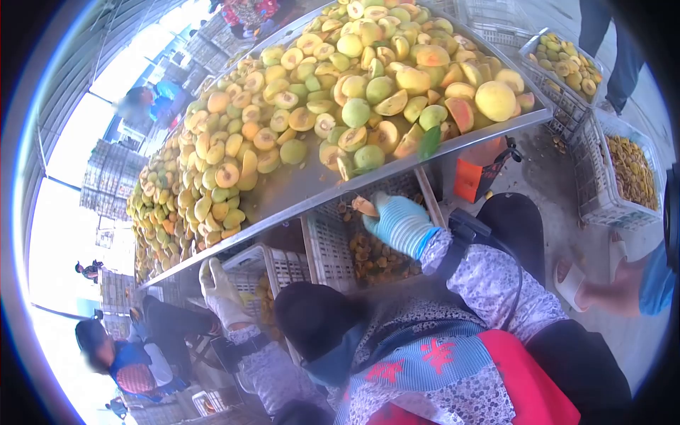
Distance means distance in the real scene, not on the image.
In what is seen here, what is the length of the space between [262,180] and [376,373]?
515mm

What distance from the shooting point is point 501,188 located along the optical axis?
65.0 cm

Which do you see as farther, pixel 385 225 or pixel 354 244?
pixel 354 244

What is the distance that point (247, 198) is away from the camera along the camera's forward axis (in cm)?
56.7

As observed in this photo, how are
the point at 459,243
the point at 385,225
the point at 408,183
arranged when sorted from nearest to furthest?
the point at 459,243 → the point at 385,225 → the point at 408,183

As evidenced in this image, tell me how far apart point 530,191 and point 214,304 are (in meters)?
1.02

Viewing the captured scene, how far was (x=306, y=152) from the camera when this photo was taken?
0.49 meters

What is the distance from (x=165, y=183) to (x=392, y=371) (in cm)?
105.4

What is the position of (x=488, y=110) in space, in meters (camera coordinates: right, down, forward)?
(0.235, -0.185, 0.282)

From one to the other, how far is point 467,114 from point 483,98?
0.05m

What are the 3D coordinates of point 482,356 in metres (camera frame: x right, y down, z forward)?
(0.141, 0.146, 0.167)

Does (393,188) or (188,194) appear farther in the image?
(393,188)

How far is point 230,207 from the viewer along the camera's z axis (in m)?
0.52

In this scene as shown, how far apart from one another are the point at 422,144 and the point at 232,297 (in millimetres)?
418

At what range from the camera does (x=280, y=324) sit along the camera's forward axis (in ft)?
1.24

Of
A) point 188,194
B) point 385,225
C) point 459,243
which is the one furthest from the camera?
point 188,194

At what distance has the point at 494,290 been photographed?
0.23 metres

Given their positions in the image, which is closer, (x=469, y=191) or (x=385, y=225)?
(x=385, y=225)

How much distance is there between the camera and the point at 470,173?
1.791 feet

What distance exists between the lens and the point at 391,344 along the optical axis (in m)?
0.33

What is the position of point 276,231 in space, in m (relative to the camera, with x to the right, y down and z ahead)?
(-0.418, 0.071, 1.197)

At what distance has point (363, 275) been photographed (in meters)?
0.77

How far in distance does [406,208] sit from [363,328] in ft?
0.78
